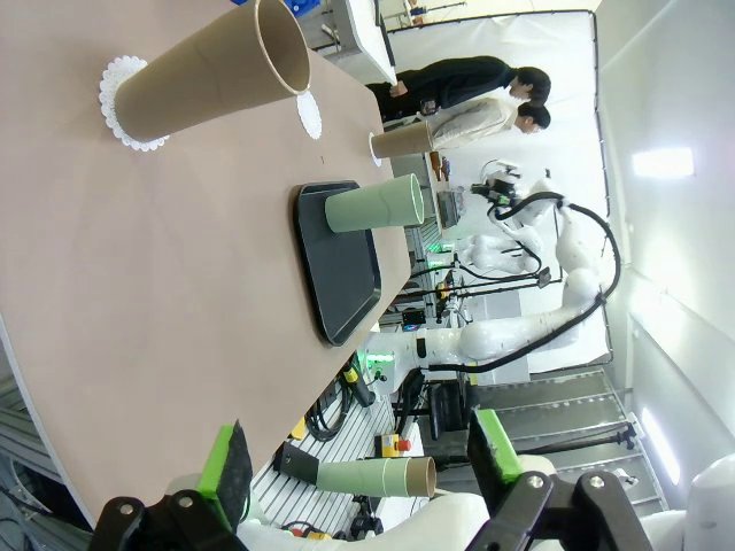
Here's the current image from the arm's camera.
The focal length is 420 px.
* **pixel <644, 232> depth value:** 3.27 metres
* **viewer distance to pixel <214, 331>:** 0.40 metres
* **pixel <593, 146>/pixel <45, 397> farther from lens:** Pixel <593, 146>
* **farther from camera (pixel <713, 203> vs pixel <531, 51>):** Pixel <531, 51>
